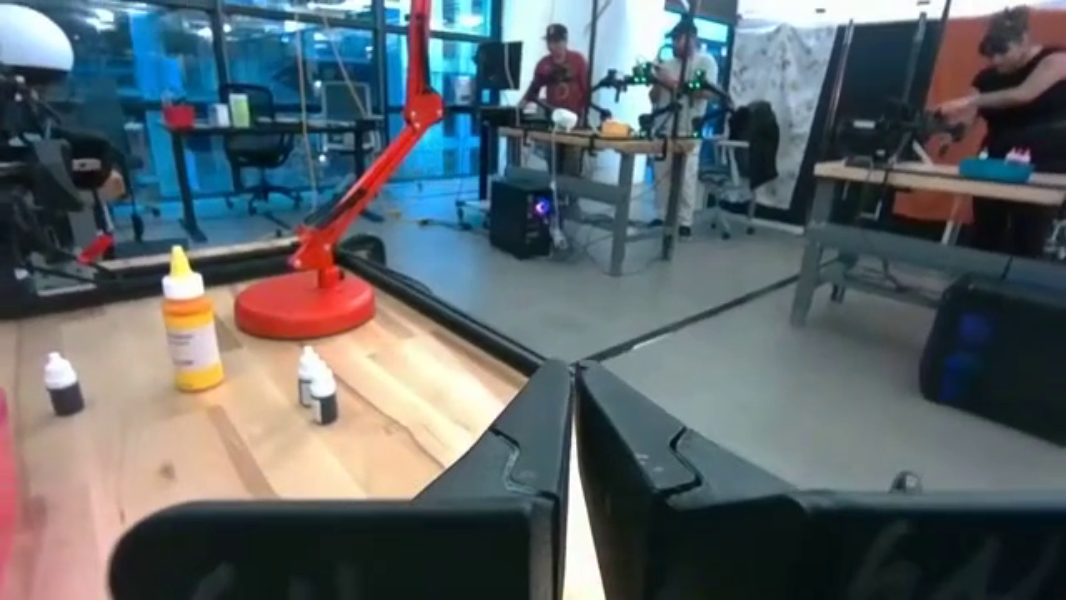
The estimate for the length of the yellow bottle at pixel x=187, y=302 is 11.9 cm.
